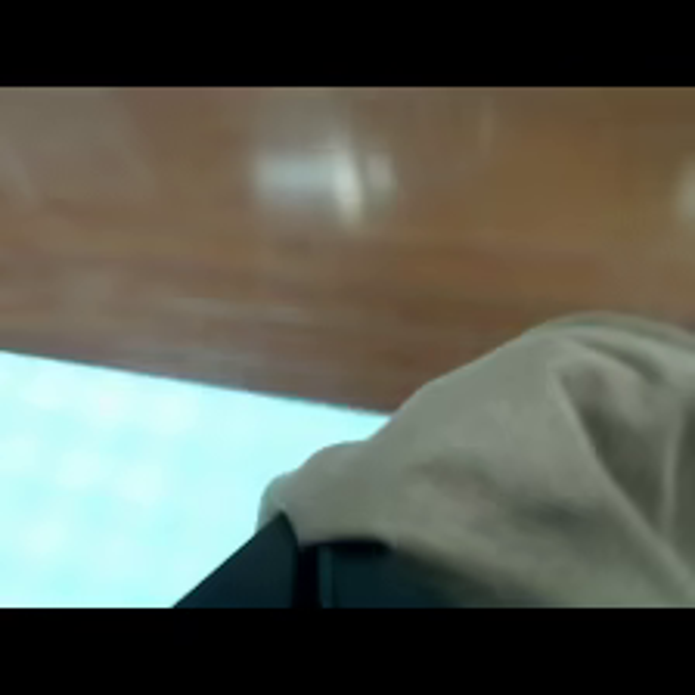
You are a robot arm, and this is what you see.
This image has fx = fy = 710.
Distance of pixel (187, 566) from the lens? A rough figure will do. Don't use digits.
sixty-four centimetres
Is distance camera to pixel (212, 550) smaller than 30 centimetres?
no
